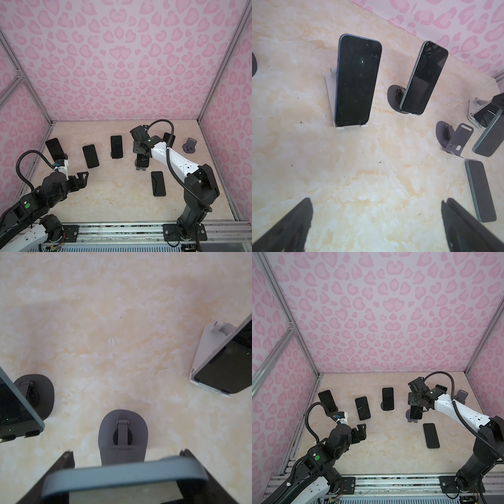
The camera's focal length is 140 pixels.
From the fingertips, how far forward (along the gripper axis) is the phone at (493, 132) (cm)? Round it. Tell me briefly.
20 cm.
Is the phone at (493, 132) to your left, gripper-wise? (Y/N)
N
